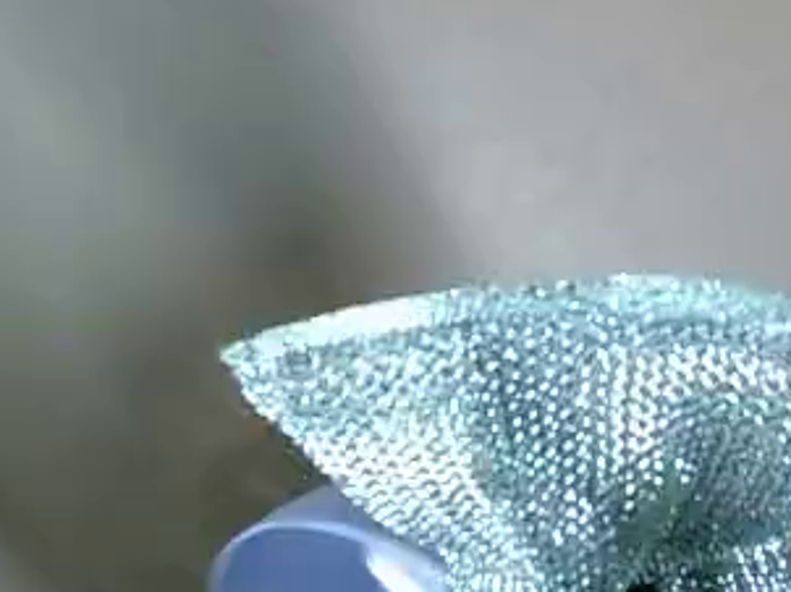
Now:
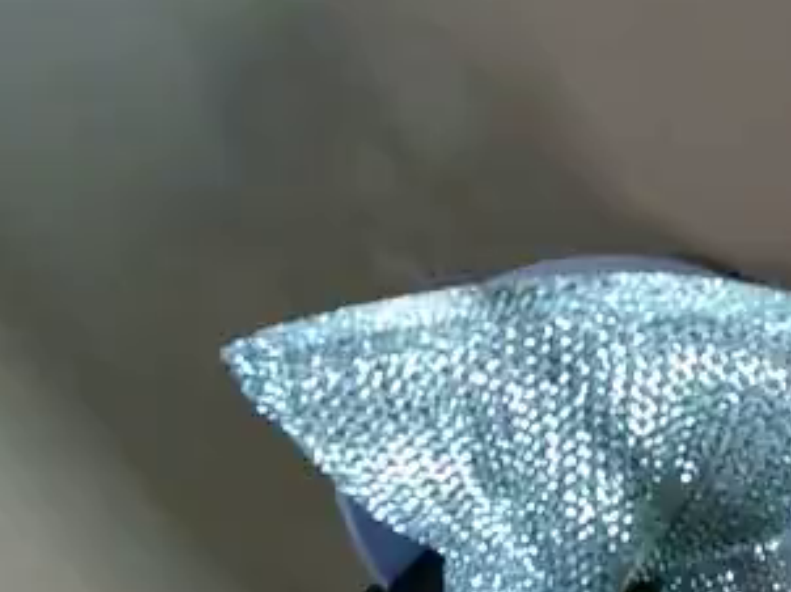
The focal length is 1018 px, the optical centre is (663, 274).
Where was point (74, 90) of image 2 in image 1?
[4, 370]
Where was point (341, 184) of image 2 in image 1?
[181, 427]
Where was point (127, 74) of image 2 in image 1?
[39, 363]
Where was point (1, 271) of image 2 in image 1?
out of view
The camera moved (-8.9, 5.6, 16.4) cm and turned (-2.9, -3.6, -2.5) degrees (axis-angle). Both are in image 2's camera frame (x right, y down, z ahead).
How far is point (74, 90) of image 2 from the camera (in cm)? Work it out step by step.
In image 1: (4, 370)
Lens distortion: small
Corrected for the turn = (4, 370) rotated by (2.9, 3.6, 2.5) degrees = (91, 289)
Parallax in y = 289 - 90 = 199 px
Pixels from centre = 289 - 274 = 15 px
Depth = (focal length * move down - pixels from centre * move ahead) / parallax = (1018 * 5.6 - 15 * 16.4) / 199 = (5700.8 - 246) / 199 = 5454.8 / 199 = 27.4 cm
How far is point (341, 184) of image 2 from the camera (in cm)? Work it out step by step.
In image 1: (181, 427)
Lens distortion: small
Corrected for the turn = (181, 427) rotated by (2.9, 3.6, 2.5) degrees = (255, 352)
Parallax in y = 352 - 184 = 168 px
Pixels from centre = 352 - 274 = 78 px
Depth = (focal length * move down - pixels from centre * move ahead) / parallax = (1018 * 5.6 - 78 * 16.4) / 168 = (5700.8 - 1279.2) / 168 = 4421.6 / 168 = 26.3 cm
